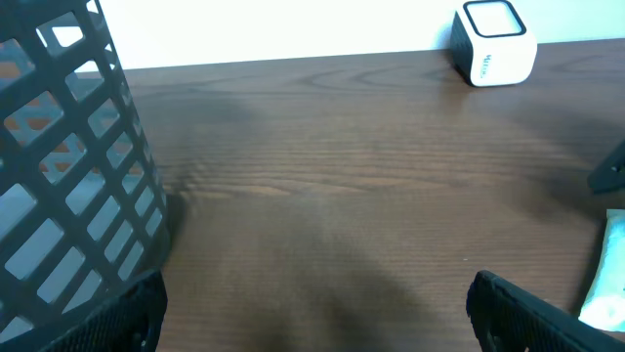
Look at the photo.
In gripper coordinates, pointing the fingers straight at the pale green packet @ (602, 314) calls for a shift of 7.7 inches right and 4.1 inches down.
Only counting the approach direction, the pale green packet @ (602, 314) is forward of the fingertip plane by 3.1 inches.
